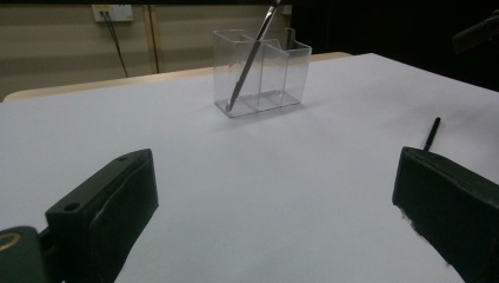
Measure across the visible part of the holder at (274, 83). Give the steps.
True size ≈ 13.2 cm
Edges: (215, 74), (307, 71)
Apparent size = √((307 − 215)² + (74 − 71)²) = 92 px
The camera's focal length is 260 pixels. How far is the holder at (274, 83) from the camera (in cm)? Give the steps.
Depth = focal length × true size ÷ apparent size = 260 × 13.2 ÷ 92 = 37.3 cm
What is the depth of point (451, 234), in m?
0.066
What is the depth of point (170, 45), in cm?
145.6
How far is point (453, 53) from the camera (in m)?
0.983
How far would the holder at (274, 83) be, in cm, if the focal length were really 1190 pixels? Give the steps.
Depth = focal length × true size ÷ apparent size = 1190 × 13.2 ÷ 92 = 170.7 cm
